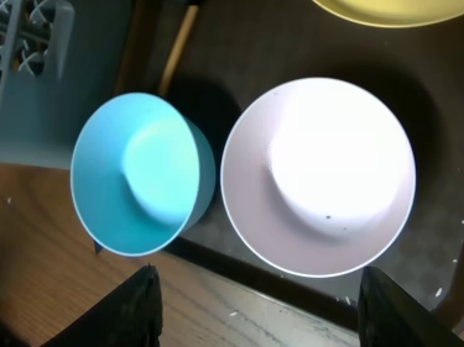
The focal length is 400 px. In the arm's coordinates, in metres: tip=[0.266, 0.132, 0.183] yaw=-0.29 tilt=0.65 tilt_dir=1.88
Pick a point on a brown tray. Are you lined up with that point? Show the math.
Brown tray: at (458, 74)
Where the gripper would land if lowered straight down: (365, 232)
Gap right in the picture ~ 0.059 m
Gap up in the picture ~ 0.100 m
Picture right, in the arm's axes = (cos(yaw), sin(yaw)) = (cos(-0.29), sin(-0.29)) = (0.958, -0.286)
Picture up, in the arm's axes = (-sin(yaw), cos(yaw)) = (0.286, 0.958)
Move = gap right * picture right + gap up * picture up = 0.059 * (0.958, -0.286) + 0.100 * (0.286, 0.958) = (0.085, 0.079) m
Goal = tip + move = (0.266, 0.132) + (0.085, 0.079) = (0.351, 0.211) m
Length of the move = sqrt(0.085**2 + 0.079**2) = 0.116 m
Lined up (within 0.02 m)? 0.116 >= 0.02, so no
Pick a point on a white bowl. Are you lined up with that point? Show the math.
White bowl: at (317, 169)
Where the gripper would land if lowered straight down: (365, 232)
Gap right in the picture ~ -0.033 m
Gap up in the picture ~ 0.041 m
Picture right, in the arm's axes = (cos(yaw), sin(yaw)) = (cos(-0.29), sin(-0.29)) = (0.958, -0.286)
Picture up, in the arm's axes = (-sin(yaw), cos(yaw)) = (0.286, 0.958)
Move = gap right * picture right + gap up * picture up = -0.033 * (0.958, -0.286) + 0.041 * (0.286, 0.958) = (-0.020, 0.049) m
Goal = tip + move = (0.266, 0.132) + (-0.020, 0.049) = (0.246, 0.181) m
Length of the move = sqrt((-0.020)**2 + 0.049**2) = 0.053 m
Lined up (within 0.02 m)? 0.053 >= 0.02, so no
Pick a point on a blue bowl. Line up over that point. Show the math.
Blue bowl: at (141, 157)
Where the gripper would land if lowered straight down: (365, 232)
Gap right in the picture ~ -0.187 m
Gap up in the picture ~ 0.055 m
Picture right, in the arm's axes = (cos(yaw), sin(yaw)) = (cos(-0.29), sin(-0.29)) = (0.958, -0.286)
Picture up, in the arm's axes = (-sin(yaw), cos(yaw)) = (0.286, 0.958)
Move = gap right * picture right + gap up * picture up = -0.187 * (0.958, -0.286) + 0.055 * (0.286, 0.958) = (-0.163, 0.106) m
Goal = tip + move = (0.266, 0.132) + (-0.163, 0.106) = (0.103, 0.238) m
Length of the move = sqrt((-0.163)**2 + 0.106**2) = 0.194 m
Lined up already (within 0.02 m)? 0.194 >= 0.02, so no
